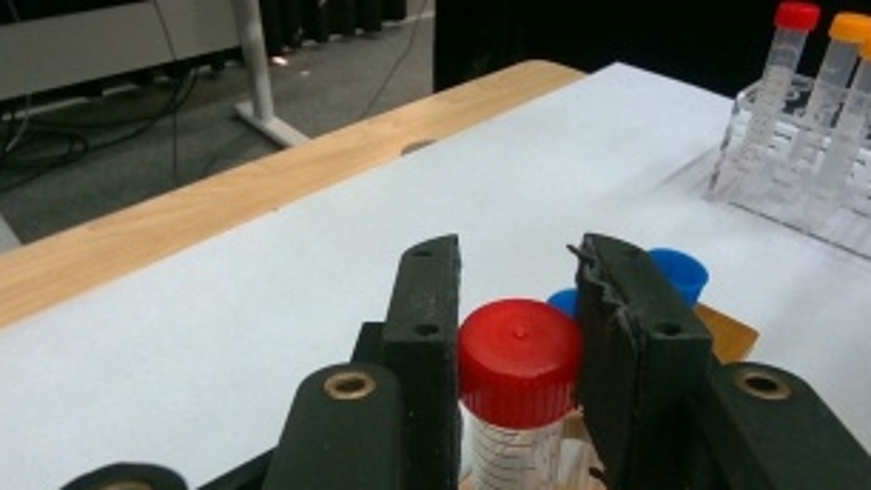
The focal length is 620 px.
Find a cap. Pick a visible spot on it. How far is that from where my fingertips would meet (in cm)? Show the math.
Where the fingertips would meet: pixel (517, 304), depth ≈ 11.2 cm
Cap: pixel (516, 334), depth ≈ 8.9 cm
Ahead = object depth - fingertip depth = 8.9 - 11.2 = -2.3 cm
Right of the fingertips ≈ -0.2 cm
Down from the fingertips ≈ 0.3 cm
Straight-line distance = √(ahead² + right² + down²) = √((-2.3)² + (-0.2)² + 0.3²) = 2.3 cm
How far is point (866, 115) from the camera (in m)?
0.340
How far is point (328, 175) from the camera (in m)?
0.461
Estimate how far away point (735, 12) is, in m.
1.009
